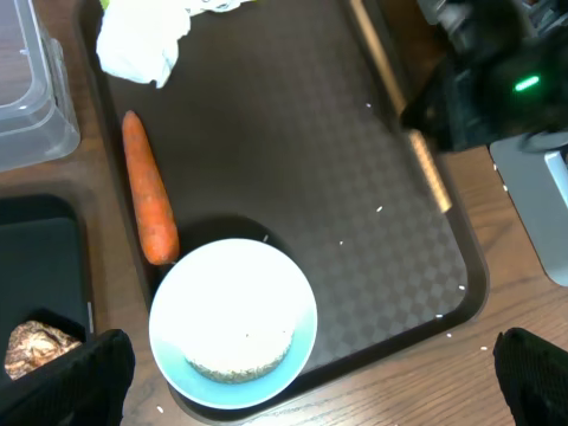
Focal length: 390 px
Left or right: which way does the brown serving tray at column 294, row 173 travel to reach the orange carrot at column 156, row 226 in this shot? left
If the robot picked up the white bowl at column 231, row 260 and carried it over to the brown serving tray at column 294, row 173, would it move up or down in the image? up
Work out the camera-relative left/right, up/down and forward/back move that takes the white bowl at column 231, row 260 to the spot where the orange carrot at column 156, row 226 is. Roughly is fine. left 59mm, up 27mm, forward 2mm
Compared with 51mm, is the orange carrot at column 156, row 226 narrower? yes
